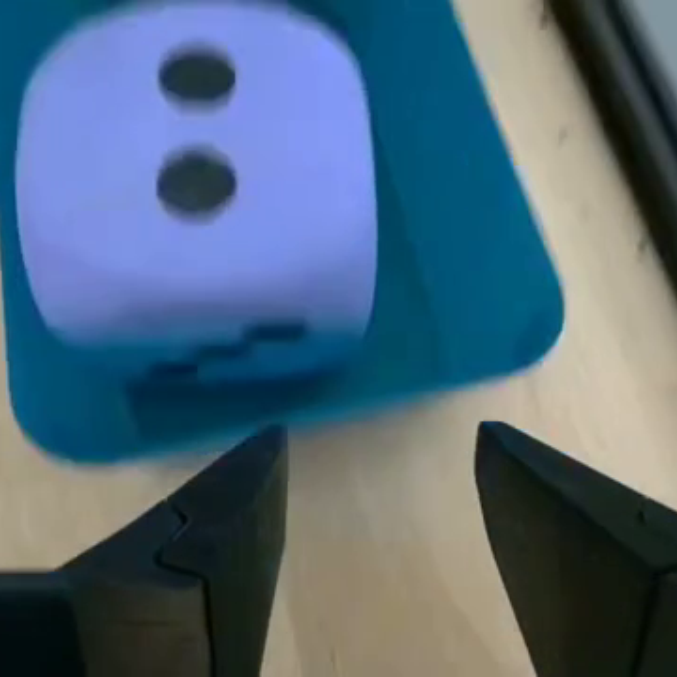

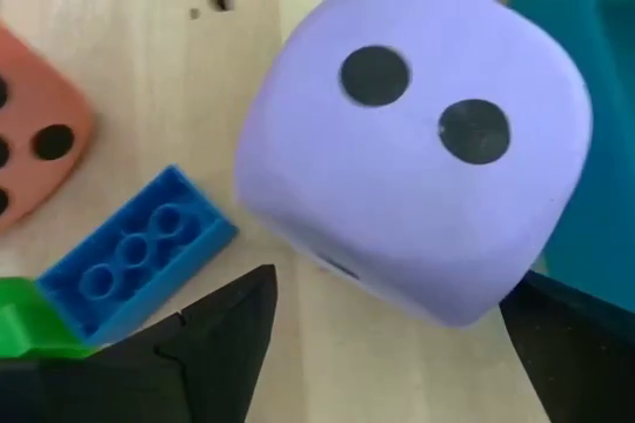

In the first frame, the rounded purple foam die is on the left.
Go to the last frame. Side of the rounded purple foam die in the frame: right.
